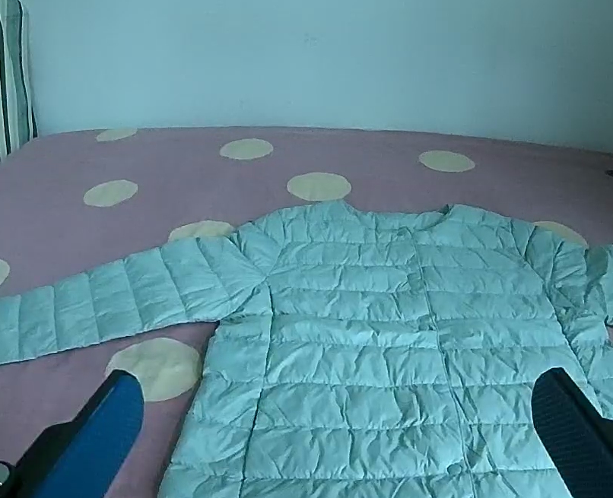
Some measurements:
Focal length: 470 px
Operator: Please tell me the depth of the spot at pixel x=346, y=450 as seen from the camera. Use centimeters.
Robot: The spot at pixel x=346, y=450 has a depth from the camera of 35.8 cm.
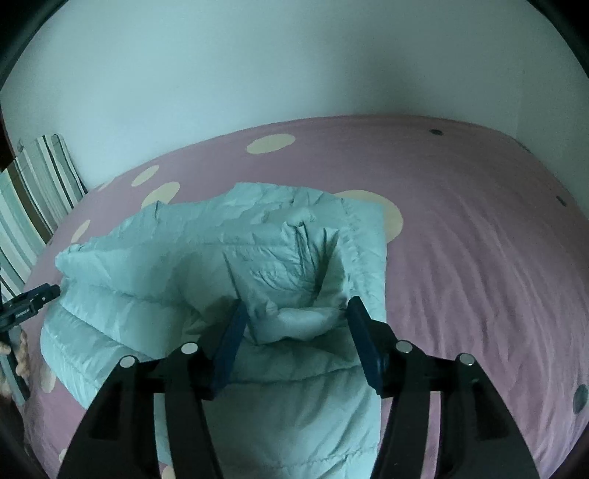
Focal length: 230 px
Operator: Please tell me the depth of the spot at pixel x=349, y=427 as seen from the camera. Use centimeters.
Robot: The spot at pixel x=349, y=427 has a depth from the camera of 11.4 cm.
